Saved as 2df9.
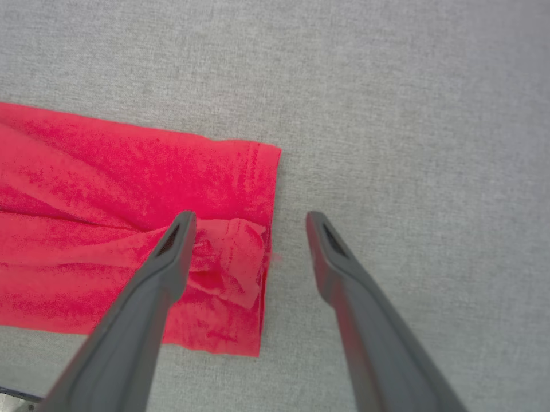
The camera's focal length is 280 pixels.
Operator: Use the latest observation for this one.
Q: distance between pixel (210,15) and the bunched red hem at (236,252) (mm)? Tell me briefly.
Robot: 148 millimetres
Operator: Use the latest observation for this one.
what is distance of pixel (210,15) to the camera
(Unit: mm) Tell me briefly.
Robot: Somewhere near 171 millimetres.
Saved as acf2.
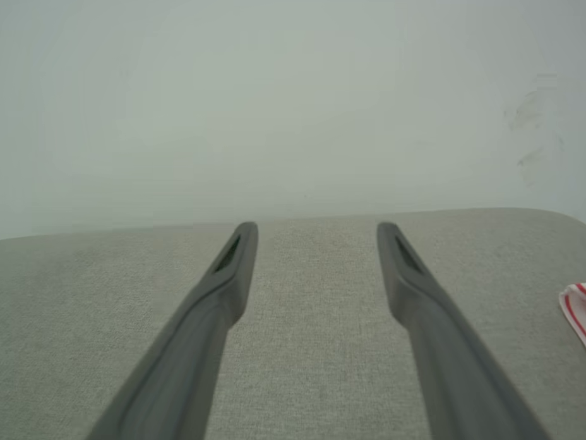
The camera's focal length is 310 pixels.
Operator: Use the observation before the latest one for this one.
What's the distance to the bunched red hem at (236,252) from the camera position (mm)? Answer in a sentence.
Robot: Its depth is about 148 millimetres.
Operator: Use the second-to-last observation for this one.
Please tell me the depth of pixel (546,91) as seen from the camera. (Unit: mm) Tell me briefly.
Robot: Estimated at 191 millimetres.
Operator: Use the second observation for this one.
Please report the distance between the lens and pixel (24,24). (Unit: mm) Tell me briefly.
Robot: Estimated at 588 millimetres.
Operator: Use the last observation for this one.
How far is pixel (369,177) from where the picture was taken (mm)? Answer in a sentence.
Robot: The camera is 613 millimetres from pixel (369,177).
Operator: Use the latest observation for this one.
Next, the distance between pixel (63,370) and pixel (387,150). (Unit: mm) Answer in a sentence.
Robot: They're about 556 millimetres apart.
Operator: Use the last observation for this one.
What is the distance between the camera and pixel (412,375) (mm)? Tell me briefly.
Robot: 218 millimetres from the camera.
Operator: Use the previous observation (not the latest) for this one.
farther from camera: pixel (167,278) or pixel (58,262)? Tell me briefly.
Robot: Pixel (58,262), I'd say.
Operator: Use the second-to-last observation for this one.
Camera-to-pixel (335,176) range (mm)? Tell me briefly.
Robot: Estimated at 170 millimetres.
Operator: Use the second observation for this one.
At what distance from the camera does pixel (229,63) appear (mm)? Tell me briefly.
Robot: Roughly 563 millimetres from the viewpoint.
